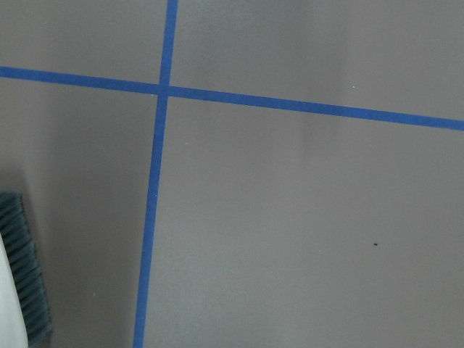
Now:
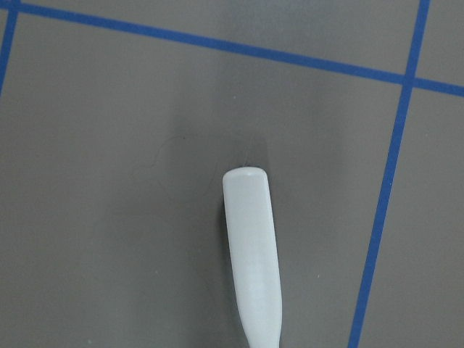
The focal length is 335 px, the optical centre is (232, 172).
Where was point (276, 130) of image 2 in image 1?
[32, 151]
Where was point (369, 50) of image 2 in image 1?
[119, 61]
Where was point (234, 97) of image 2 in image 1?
out of view
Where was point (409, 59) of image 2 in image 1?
[161, 67]
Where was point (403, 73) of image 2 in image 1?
[157, 83]
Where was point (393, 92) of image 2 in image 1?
[149, 103]
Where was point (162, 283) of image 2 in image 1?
out of view
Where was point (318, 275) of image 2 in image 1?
[93, 294]
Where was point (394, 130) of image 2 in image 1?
[154, 142]
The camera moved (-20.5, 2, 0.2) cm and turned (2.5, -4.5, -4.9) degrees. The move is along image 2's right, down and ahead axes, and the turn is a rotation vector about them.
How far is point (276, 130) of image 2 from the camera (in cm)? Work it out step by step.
Same point in image 1: (32, 151)
Lens distortion: small
Corrected for the turn = (32, 151) rotated by (-2.5, 4.5, 4.9) degrees = (68, 151)
Disparity in x = 68 − 276 = -208 px
Pixels from centre = 68 − 232 = -164 px
Depth = (focal length × move right − pixels from centre × move ahead) / disparity = (335 × (-20.5) − (-164) × 0.2) / (-208) = (-6867.5 − (-32.8)) / (-208) = -6834.7 / (-208) = 32.9 cm
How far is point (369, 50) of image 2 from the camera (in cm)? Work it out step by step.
Same point in image 1: (119, 61)
Lens distortion: small
Corrected for the turn = (119, 61) rotated by (-2.5, 4.5, 4.9) degrees = (158, 71)
Disparity in x = 158 − 369 = -211 px
Pixels from centre = 158 − 232 = -74 px
Depth = (focal length × move right − pixels from centre × move ahead) / disparity = (335 × (-20.5) − (-74) × 0.2) / (-211) = (-6867.5 − (-14.8)) / (-211) = -6852.7 / (-211) = 32.5 cm
